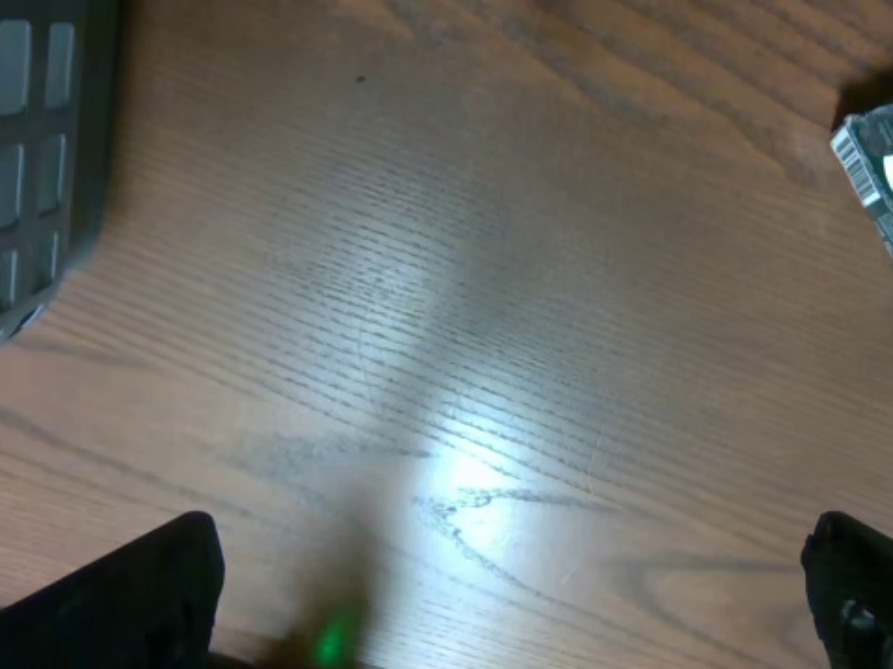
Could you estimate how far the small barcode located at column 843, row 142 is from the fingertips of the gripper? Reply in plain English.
Measured at the fingertips, my distance to the small barcode located at column 843, row 142 is 8.5 in.
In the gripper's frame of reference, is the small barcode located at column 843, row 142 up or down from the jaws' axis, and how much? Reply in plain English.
The up/down move of the end effector in its own frame that lines it up with the small barcode located at column 843, row 142 is 1.5 in up.
